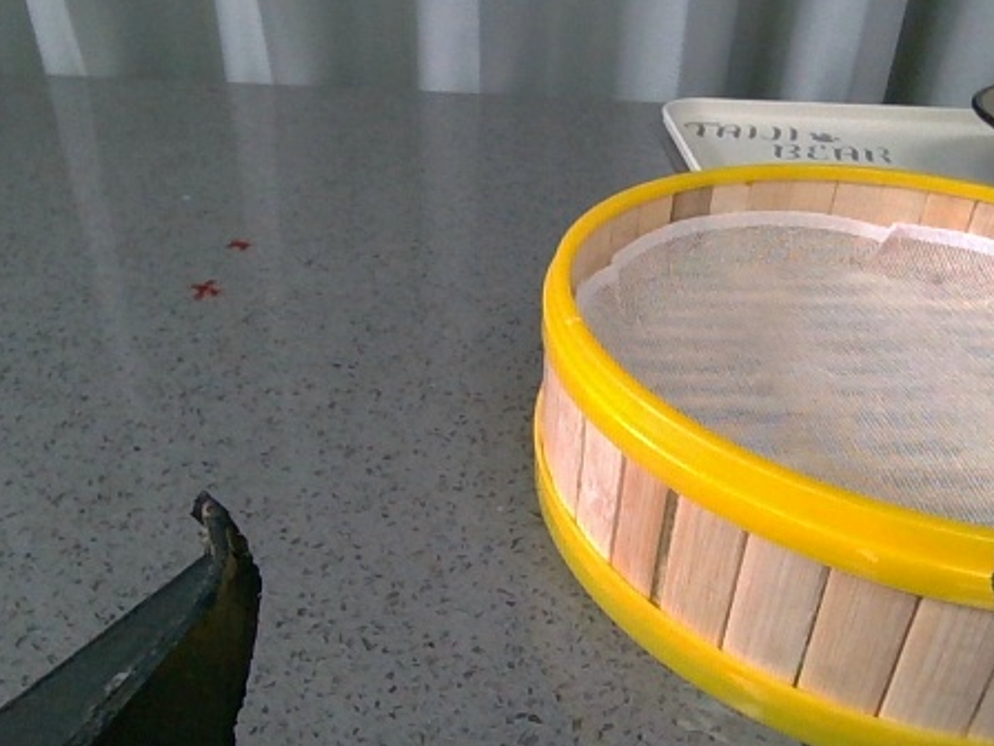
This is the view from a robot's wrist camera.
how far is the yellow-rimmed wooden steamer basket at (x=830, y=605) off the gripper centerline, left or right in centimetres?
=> The arm's lateral step to align the jaws with the yellow-rimmed wooden steamer basket is 5 centimeters right.
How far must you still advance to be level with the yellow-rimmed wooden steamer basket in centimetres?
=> Ignoring sideways offset, the yellow-rimmed wooden steamer basket is ahead of the fingertips along the gripper's axis by 6 centimeters.
